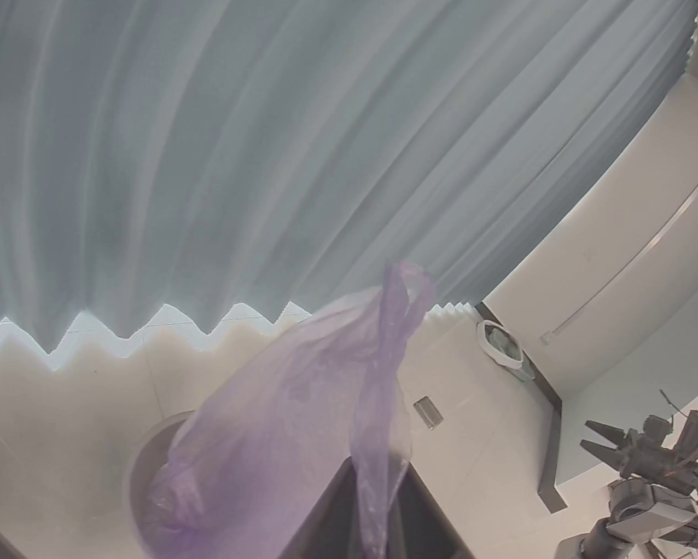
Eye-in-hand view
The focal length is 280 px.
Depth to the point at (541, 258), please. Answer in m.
1.696 m

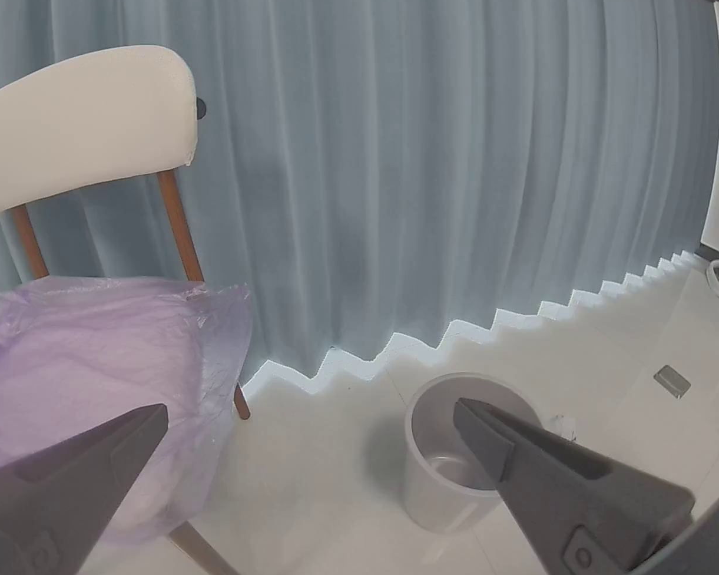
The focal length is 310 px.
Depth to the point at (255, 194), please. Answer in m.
0.560 m

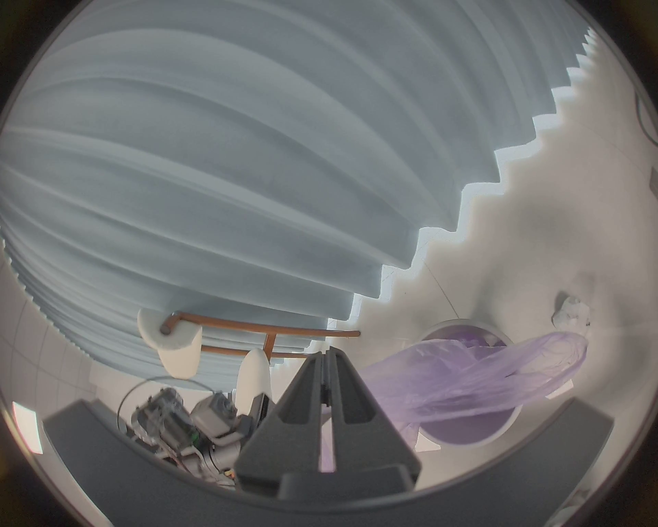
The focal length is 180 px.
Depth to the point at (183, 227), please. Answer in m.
0.329 m

